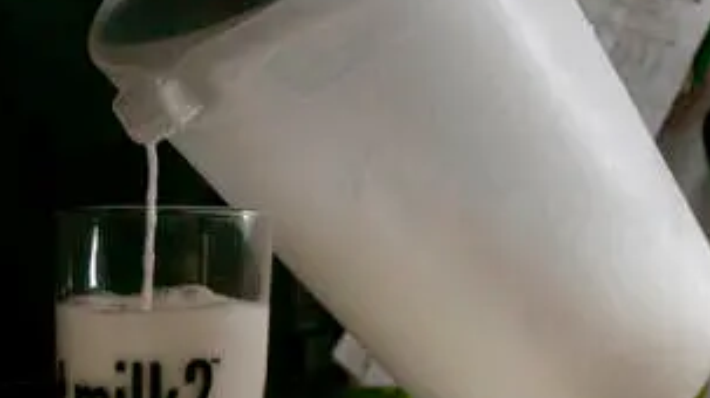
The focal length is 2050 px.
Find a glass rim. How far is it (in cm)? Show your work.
Position in the image: (160, 211)
Opposite edges: (57, 211), (258, 214)
Apparent size = sqrt((258 - 57)^2 + (214 - 211)^2) = 201 px
Actual size: about 6.7 cm
Depth = focal length * actual size / apparent size = 2050 * 6.7 / 201 = 68.3 cm
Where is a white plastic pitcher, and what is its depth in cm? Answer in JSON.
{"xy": [437, 148], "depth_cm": 68.2}
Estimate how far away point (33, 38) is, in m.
0.78
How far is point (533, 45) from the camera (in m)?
0.71
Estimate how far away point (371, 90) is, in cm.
66.3
